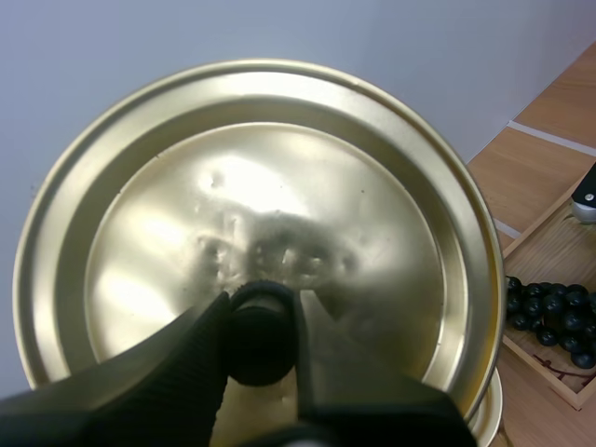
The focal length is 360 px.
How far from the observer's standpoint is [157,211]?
0.154 meters

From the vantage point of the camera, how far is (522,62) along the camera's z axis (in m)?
0.538

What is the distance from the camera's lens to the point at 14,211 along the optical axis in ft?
0.922

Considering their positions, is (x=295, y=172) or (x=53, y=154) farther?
(x=53, y=154)

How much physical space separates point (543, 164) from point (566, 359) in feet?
0.932

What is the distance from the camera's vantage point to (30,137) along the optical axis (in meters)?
0.261

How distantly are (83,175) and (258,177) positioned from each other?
2.81 inches

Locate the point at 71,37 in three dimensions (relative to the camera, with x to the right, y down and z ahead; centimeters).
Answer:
(-15.9, -12.6, 24.5)

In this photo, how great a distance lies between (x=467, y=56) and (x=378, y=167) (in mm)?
409

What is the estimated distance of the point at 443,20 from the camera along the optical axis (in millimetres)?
416

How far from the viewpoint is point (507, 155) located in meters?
0.569

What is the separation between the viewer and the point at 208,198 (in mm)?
155

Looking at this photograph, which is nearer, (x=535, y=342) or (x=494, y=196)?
(x=535, y=342)

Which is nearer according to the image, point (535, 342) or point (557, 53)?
point (535, 342)

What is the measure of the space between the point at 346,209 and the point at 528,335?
1.256 feet

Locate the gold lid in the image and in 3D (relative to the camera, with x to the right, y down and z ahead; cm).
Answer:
(280,186), at (-1.0, -1.5, 15.5)

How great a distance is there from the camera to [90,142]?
0.480ft

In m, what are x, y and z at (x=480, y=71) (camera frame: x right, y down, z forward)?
(0.243, -0.210, 0.497)
